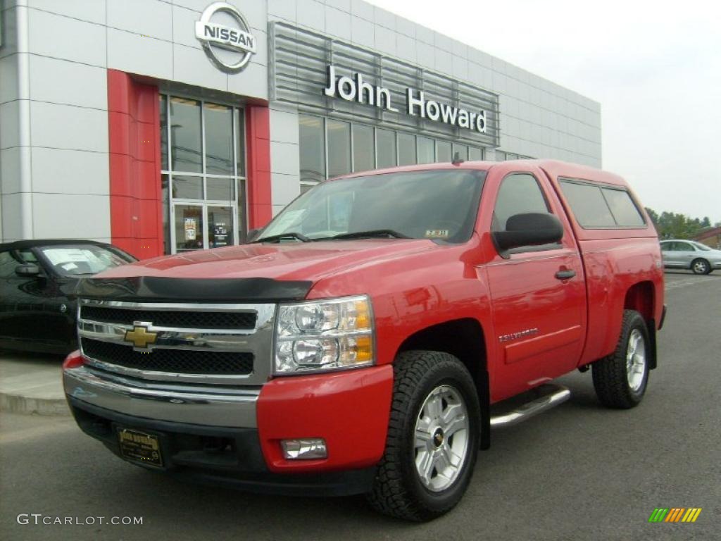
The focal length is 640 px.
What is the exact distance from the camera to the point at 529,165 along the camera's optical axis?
15.7 ft

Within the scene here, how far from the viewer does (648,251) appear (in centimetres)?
589

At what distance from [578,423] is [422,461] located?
237 cm

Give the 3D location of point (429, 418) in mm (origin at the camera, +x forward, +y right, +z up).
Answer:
(3309, 356, -761)

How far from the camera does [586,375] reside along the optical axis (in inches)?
277

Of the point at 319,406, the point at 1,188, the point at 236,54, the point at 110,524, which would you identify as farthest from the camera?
the point at 236,54

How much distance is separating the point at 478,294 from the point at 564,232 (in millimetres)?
1274

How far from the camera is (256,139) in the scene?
1703 cm

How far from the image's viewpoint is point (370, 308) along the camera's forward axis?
116 inches

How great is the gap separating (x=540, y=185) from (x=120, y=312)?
311cm

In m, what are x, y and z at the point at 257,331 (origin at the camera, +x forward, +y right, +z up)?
(2.82, -0.45, -0.27)

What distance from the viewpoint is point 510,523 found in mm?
3271

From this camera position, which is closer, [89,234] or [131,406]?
[131,406]

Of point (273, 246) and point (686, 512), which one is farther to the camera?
point (273, 246)

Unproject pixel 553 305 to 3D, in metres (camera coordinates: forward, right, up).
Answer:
(4.32, 1.29, -0.23)

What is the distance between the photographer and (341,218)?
4.43m

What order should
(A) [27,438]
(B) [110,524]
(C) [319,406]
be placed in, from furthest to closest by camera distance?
(A) [27,438], (B) [110,524], (C) [319,406]

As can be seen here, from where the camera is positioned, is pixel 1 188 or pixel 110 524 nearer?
pixel 110 524

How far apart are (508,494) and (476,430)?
0.45m

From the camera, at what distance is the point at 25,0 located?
39.9 ft

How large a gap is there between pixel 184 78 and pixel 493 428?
13.3 metres

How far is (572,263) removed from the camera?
4629 millimetres

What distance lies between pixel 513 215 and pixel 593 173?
2184 millimetres
